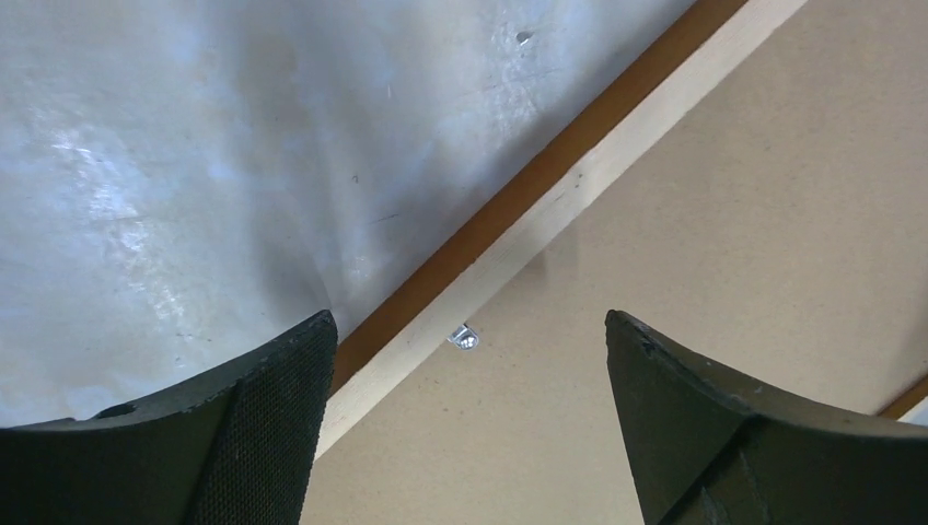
From the wrist camera view, how far is the brown backing board near 465,246 from the fingertips?

approximately 2.5cm

